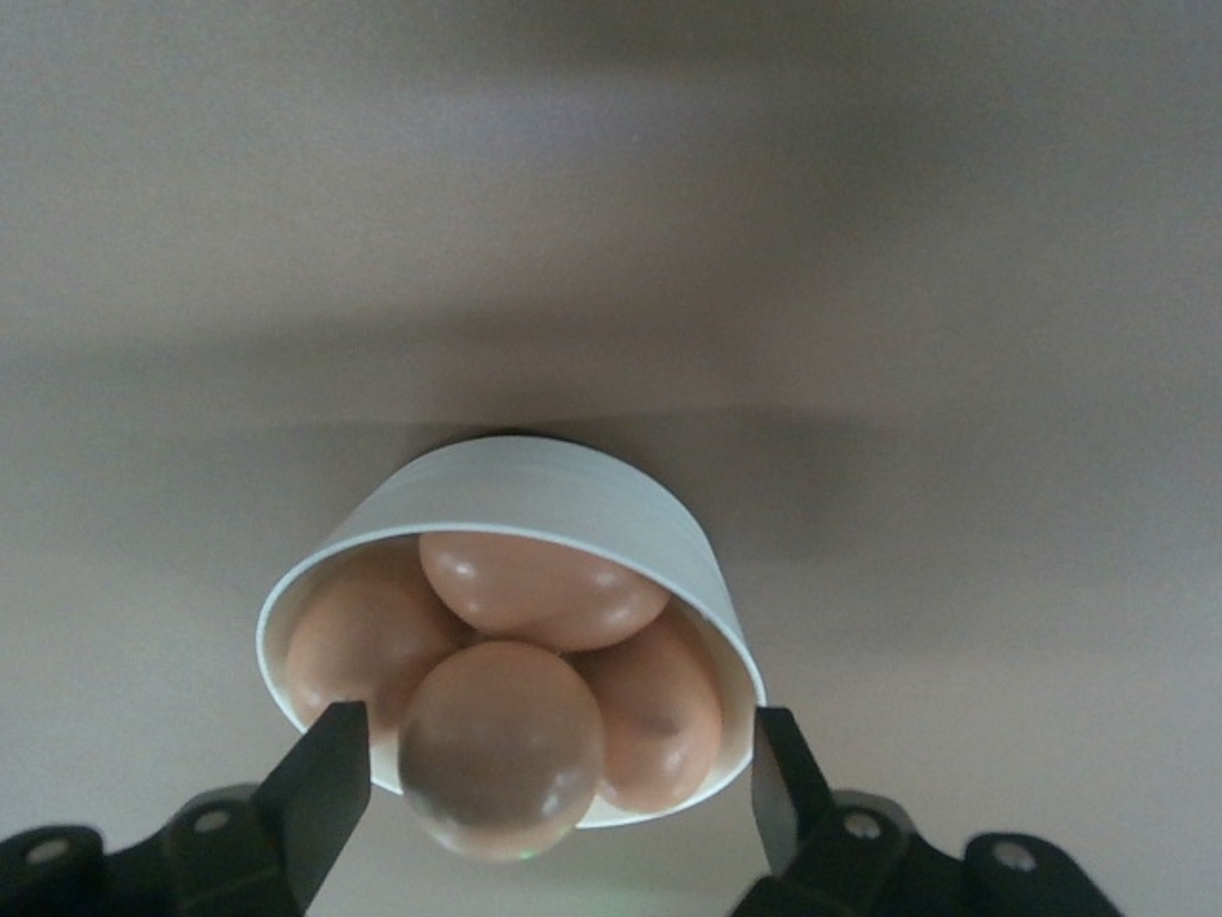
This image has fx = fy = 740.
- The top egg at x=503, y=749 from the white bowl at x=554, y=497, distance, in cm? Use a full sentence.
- A string stretched from the top egg at x=503, y=749 to the white bowl at x=554, y=497 would measure 5.0 cm.
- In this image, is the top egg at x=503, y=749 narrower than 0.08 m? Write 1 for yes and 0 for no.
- 1
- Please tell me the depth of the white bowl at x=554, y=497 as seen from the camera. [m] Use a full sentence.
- The depth of the white bowl at x=554, y=497 is 0.152 m.
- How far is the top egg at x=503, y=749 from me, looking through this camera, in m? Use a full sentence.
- The distance from the camera to the top egg at x=503, y=749 is 0.140 m.
